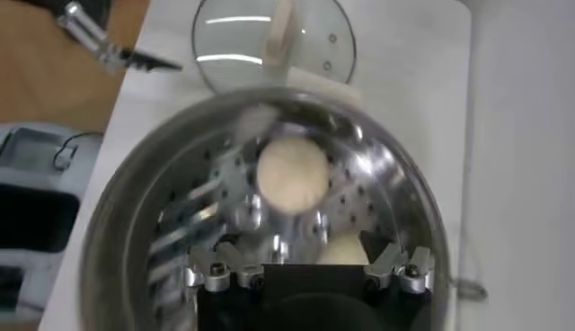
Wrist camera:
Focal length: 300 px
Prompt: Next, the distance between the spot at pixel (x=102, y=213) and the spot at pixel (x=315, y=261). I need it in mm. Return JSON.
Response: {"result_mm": 199}

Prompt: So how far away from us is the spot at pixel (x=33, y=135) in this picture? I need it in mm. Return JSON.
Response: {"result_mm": 900}

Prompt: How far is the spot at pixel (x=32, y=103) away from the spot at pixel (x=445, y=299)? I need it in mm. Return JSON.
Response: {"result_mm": 1454}

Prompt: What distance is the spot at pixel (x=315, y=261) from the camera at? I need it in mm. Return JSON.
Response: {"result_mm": 306}

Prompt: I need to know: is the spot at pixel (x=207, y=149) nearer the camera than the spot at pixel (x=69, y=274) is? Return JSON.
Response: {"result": true}

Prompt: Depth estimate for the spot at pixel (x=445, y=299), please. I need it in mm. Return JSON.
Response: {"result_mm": 255}

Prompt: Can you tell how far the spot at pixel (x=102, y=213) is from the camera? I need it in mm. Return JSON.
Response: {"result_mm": 223}

